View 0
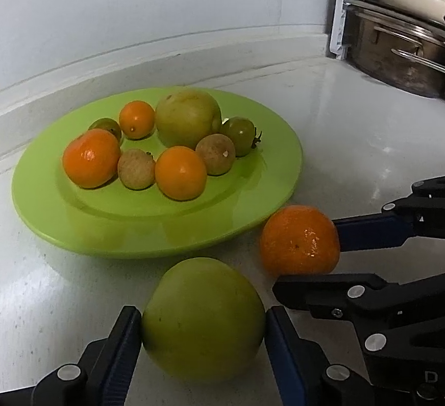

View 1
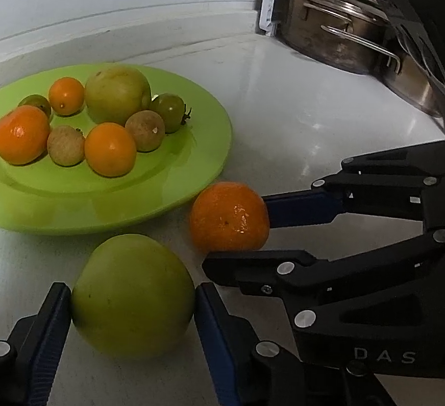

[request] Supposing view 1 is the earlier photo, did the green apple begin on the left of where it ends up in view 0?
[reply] yes
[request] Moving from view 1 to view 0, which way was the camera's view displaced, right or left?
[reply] left
